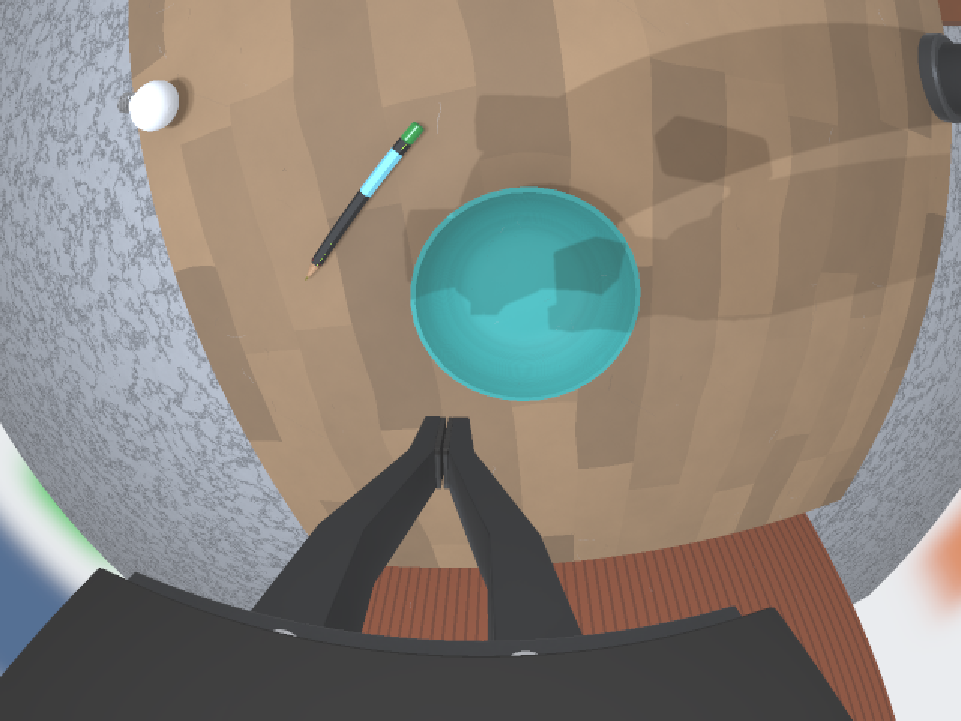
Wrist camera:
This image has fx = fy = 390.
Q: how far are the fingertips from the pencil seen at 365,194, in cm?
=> About 15.9 centimetres.
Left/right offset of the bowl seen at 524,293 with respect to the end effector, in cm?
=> About 4.2 centimetres to the right.
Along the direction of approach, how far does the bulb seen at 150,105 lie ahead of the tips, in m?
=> 0.061 metres along the approach axis.
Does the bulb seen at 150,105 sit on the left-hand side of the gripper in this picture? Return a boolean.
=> True
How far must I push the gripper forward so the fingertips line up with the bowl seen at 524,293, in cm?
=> 12.2 centimetres along the approach axis.
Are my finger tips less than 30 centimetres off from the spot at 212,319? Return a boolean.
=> True
